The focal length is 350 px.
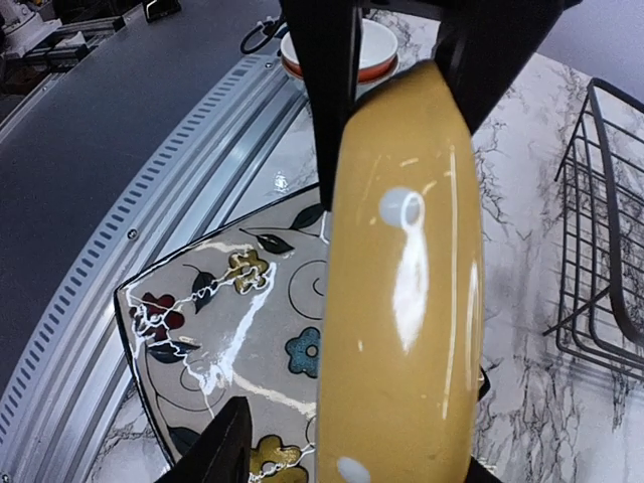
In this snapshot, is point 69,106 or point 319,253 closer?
point 319,253

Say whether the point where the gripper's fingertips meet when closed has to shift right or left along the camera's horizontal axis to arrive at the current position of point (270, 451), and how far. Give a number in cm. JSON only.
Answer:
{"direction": "left", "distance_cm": 3.1}

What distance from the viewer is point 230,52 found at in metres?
0.45

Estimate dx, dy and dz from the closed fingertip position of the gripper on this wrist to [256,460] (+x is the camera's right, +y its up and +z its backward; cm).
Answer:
(-4.0, -9.2, -9.8)

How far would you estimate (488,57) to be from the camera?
6.4 centimetres

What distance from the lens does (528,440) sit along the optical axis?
191mm

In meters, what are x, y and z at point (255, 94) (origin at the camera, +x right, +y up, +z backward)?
(-0.071, 0.174, -0.389)

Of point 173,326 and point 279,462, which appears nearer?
point 279,462

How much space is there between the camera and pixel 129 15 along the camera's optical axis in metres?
0.60

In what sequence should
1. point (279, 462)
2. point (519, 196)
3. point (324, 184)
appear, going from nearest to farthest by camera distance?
1. point (324, 184)
2. point (279, 462)
3. point (519, 196)

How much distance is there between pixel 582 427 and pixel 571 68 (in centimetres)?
54.5

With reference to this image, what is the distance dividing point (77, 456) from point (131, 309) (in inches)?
5.40

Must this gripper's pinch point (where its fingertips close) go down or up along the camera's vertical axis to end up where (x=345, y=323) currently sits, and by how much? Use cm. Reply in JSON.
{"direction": "up", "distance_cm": 3.7}

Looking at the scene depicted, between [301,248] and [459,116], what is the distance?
211 mm

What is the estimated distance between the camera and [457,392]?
5.0cm

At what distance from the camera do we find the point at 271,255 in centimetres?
26.6

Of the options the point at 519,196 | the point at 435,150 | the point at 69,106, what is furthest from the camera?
the point at 69,106

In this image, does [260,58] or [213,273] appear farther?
[260,58]

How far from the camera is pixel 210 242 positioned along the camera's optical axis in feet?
0.87

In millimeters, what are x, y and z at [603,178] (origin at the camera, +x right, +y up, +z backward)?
(342, 72, -307)

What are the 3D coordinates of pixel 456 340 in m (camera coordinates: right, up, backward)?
(0.023, -0.017, -0.052)

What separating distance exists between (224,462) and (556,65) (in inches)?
25.62

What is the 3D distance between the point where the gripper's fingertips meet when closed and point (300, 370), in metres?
0.13

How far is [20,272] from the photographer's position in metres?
0.28

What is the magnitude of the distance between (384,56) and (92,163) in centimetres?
34.9

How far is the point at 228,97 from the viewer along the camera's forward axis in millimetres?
390

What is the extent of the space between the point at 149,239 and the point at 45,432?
0.671 ft
